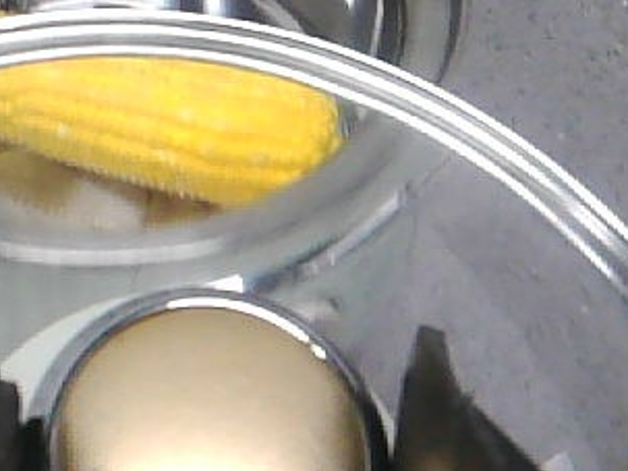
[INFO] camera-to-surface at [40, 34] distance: 19.3 centimetres
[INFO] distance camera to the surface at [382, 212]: 28.7 centimetres
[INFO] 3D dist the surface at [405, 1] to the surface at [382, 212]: 8.5 centimetres
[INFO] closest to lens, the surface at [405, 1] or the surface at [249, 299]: the surface at [249, 299]
